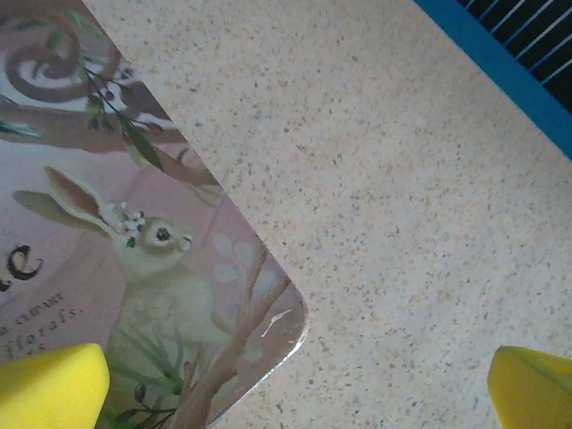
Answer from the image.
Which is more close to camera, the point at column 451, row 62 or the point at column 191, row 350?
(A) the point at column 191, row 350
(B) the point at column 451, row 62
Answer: A
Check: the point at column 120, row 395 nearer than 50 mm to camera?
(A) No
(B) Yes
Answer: A
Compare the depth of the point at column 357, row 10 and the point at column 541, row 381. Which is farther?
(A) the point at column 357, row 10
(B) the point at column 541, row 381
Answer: A
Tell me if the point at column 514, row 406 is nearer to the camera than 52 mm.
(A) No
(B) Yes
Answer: A
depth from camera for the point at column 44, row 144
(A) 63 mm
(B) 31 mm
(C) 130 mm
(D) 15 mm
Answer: C
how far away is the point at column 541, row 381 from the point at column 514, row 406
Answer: 13 mm
